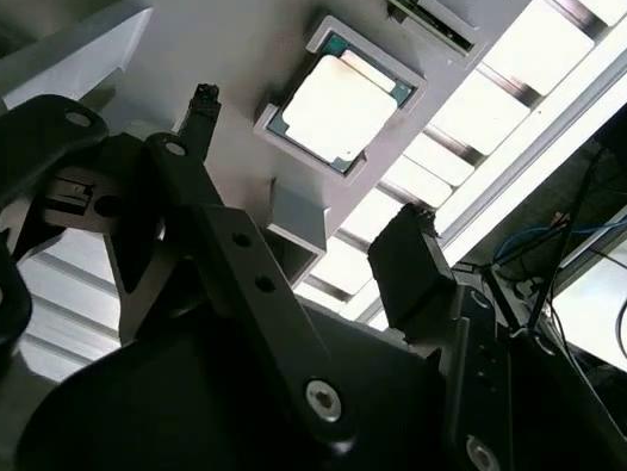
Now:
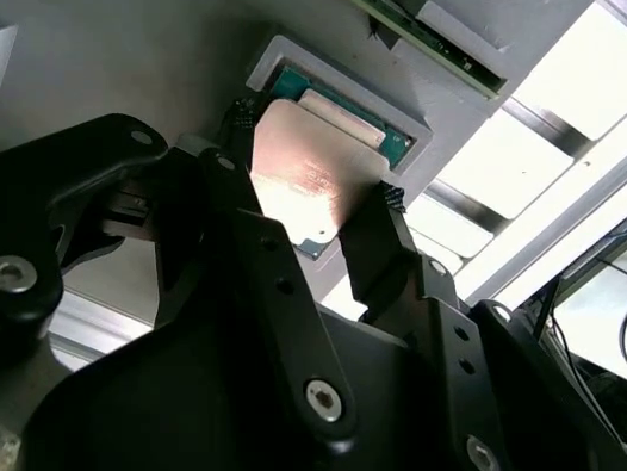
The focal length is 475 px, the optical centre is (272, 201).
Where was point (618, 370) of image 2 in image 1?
[615, 361]
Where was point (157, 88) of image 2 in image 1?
[243, 51]
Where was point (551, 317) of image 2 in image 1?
[549, 306]
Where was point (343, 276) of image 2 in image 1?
[364, 195]
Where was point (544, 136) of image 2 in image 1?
[509, 93]
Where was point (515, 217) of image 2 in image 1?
[490, 153]
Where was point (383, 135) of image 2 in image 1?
[393, 84]
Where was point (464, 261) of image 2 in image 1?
[453, 189]
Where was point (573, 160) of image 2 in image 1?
[530, 110]
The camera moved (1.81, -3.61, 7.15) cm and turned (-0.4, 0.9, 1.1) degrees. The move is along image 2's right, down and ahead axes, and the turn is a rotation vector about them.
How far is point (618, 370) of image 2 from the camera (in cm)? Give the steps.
Same point in image 1: (615, 361)
Lens distortion: too large to triangulate
Estimated depth: about 130.2 cm
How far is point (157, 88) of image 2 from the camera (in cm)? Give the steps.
Same point in image 1: (243, 51)
Lens distortion: small
Without the rotation = (243, 51) rotated by (0.4, -0.9, -1.1) degrees = (233, 48)
Parallax in x = 233 - 157 = 76 px
Pixels from centre = 233 - 272 = -39 px
Depth = (focal length * move right - pixels from centre * move ahead) / parallax = (475 * 1.81 - (-39) * 7.15) / 76 = (859.75 - (-278.85)) / 76 = 1138.6 / 76 = 15.0 cm
